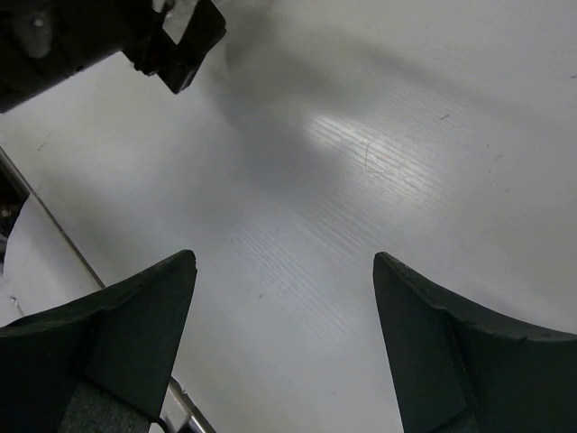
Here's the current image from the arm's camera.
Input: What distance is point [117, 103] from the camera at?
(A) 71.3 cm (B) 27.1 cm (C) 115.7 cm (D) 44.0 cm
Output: (D) 44.0 cm
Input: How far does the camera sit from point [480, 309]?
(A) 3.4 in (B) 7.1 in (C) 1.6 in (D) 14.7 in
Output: (A) 3.4 in
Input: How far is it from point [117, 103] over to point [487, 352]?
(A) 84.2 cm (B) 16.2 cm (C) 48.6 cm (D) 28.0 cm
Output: (C) 48.6 cm
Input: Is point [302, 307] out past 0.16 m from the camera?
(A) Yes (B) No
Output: (A) Yes
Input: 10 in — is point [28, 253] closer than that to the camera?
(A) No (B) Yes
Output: (A) No
